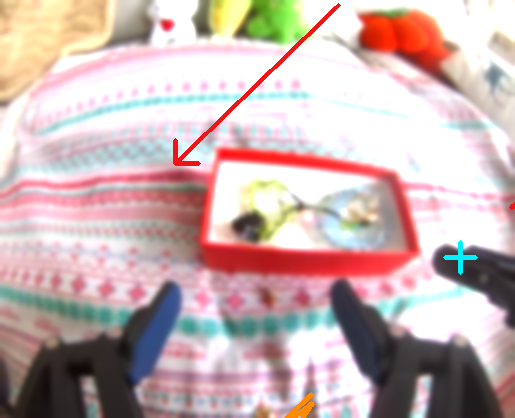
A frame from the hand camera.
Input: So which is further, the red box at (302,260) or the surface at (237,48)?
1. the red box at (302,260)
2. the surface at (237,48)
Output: 2.
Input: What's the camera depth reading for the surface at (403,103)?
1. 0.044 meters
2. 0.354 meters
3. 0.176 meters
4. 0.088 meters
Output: 2.
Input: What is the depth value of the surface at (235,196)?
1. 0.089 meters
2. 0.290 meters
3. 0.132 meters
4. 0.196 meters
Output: 4.
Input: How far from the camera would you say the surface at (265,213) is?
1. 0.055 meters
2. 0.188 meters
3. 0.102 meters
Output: 2.
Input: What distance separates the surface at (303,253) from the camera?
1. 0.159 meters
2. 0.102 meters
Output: 1.
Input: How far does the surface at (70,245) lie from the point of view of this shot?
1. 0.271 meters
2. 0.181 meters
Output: 2.
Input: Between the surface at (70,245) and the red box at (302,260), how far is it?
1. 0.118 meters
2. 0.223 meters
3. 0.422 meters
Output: 2.
